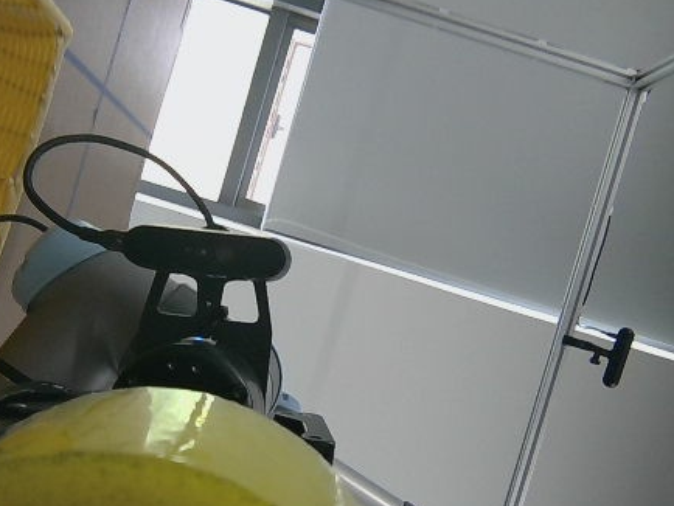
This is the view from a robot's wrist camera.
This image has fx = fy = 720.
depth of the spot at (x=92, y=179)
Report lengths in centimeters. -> 111
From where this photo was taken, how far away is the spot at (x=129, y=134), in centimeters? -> 124
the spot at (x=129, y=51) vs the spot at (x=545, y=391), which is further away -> spot at (x=545, y=391)
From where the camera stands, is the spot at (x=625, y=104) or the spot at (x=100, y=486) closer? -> spot at (x=100, y=486)
